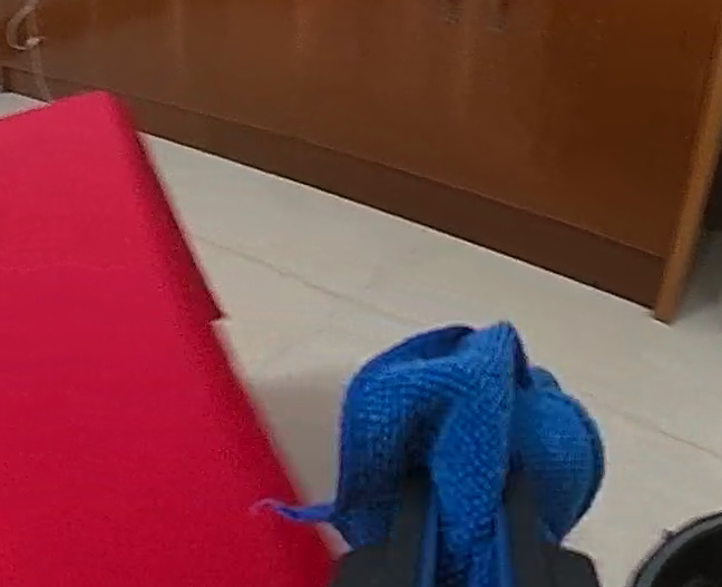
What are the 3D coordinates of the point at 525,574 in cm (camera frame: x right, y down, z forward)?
(2.1, 3.7, 8.3)

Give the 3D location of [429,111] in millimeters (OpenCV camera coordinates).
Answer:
(115, -321, 1171)

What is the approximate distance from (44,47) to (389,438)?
2201mm

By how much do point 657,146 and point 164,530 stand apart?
37.26 inches

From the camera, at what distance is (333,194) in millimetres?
1413

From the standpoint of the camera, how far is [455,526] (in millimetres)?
102

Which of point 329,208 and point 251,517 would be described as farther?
point 329,208

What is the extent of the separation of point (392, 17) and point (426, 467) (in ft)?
3.72

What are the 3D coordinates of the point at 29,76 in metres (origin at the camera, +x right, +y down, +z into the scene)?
(-1.133, -0.726, 2.024)

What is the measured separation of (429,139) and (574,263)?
338 millimetres

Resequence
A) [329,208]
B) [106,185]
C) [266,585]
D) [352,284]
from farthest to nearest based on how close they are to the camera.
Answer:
[329,208] → [352,284] → [106,185] → [266,585]

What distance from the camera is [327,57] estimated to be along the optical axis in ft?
4.12

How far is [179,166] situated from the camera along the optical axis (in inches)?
61.80

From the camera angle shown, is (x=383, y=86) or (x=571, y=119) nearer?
(x=571, y=119)

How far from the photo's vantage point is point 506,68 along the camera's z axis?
103.9 centimetres

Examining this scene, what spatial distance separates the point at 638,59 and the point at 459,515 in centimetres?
95.9

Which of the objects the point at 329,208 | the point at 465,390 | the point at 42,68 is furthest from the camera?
the point at 42,68

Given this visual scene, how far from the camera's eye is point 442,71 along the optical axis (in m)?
1.12

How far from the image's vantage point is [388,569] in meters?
0.09

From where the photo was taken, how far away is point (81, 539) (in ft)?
0.63

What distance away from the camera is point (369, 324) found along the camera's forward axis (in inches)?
41.60

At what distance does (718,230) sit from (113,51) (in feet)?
5.14
